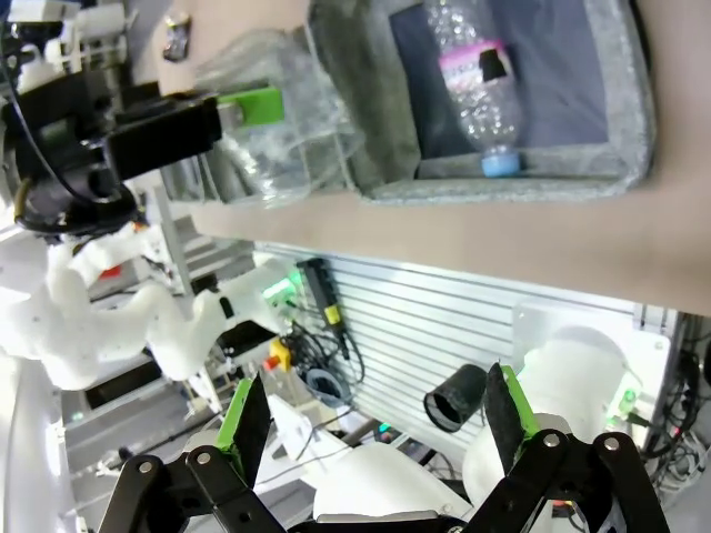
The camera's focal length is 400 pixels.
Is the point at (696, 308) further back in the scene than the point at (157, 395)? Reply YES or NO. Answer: NO
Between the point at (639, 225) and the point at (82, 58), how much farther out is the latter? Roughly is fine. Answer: roughly 335 cm
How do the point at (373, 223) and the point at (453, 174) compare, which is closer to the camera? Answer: the point at (453, 174)
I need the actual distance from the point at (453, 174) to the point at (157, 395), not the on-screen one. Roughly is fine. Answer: roughly 561 cm
